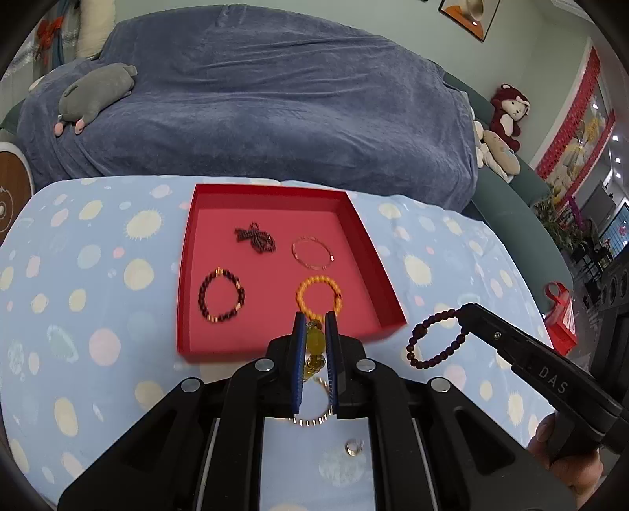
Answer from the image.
the spot at pixel (449, 183) z distance from camera (mm): 1009
the spot at pixel (460, 103) z distance from camera (mm): 1052
the spot at pixel (348, 290) z distance from camera (mm): 326
the spot at pixel (479, 106) z distance from camera (mm): 1347
the spot at pixel (399, 76) z distance from camera (mm): 1019
the spot at pixel (165, 344) z distance from camera (mm): 212
